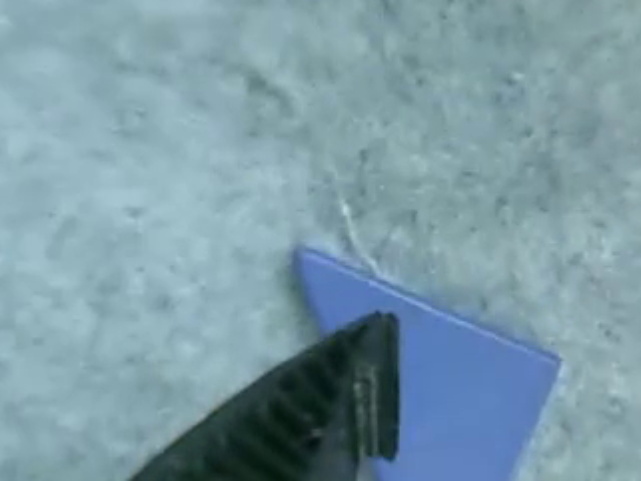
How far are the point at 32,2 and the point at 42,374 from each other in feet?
0.19

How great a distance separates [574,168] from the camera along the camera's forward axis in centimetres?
14.8

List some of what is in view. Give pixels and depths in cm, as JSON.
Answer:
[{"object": "loose blue triangle", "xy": [454, 432], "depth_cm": 14.7}]

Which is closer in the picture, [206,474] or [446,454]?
[206,474]

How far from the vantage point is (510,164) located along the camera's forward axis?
149 mm

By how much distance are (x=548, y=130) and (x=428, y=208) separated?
2.4 cm

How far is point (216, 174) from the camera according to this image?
0.15 m

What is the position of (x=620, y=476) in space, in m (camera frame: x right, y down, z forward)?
(0.049, 0.039, 0.147)

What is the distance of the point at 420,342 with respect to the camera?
5.80 inches

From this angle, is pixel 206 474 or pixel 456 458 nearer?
pixel 206 474

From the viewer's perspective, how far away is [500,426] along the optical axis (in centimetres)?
14.7

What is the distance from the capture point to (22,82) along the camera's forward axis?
0.15m

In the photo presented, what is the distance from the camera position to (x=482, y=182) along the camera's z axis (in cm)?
14.9

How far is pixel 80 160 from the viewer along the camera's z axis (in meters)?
0.15

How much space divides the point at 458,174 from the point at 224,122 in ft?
0.13

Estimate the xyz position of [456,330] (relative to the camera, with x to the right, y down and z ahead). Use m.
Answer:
(0.022, 0.015, 0.147)

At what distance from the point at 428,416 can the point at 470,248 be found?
2.8cm
